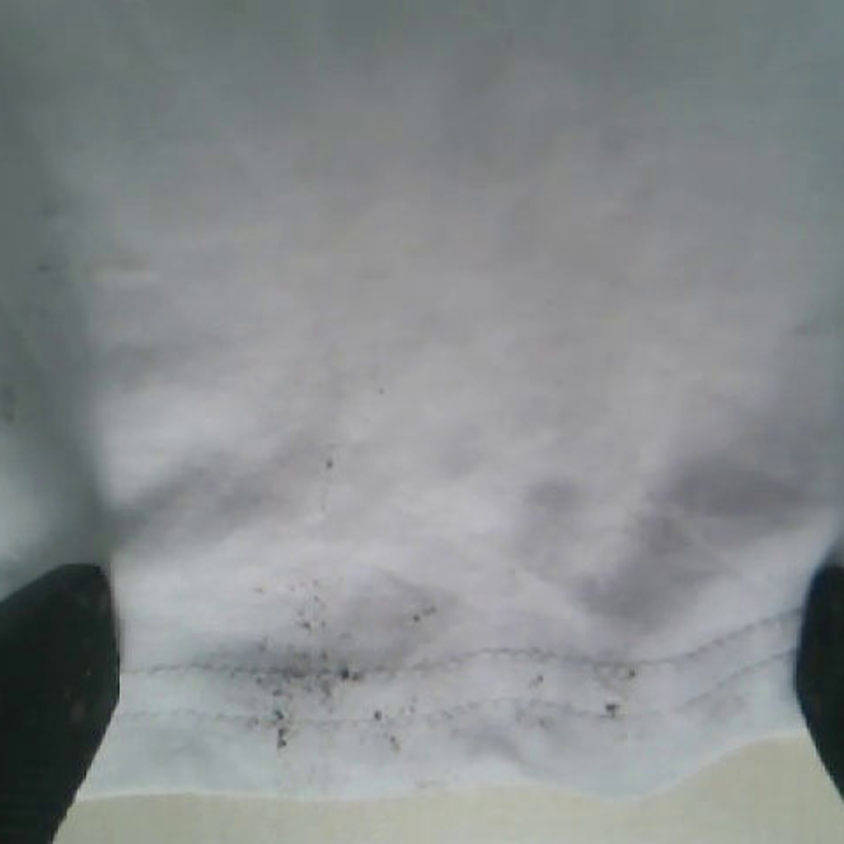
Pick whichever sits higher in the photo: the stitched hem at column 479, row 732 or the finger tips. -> the finger tips
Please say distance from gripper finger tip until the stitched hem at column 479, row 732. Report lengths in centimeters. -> about 1.4 centimeters
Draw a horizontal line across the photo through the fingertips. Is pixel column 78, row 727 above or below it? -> below
